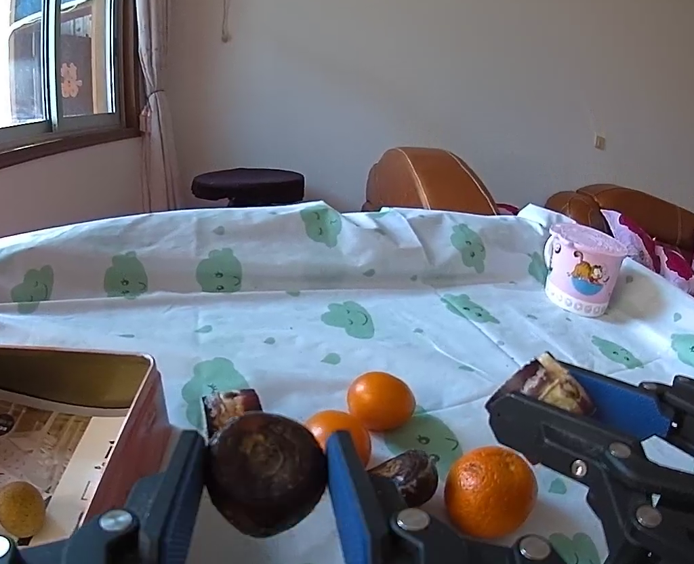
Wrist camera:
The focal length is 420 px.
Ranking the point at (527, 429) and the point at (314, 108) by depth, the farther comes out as the point at (314, 108).
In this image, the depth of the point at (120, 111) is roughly 1.88 m.
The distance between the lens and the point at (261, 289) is 0.39 m.
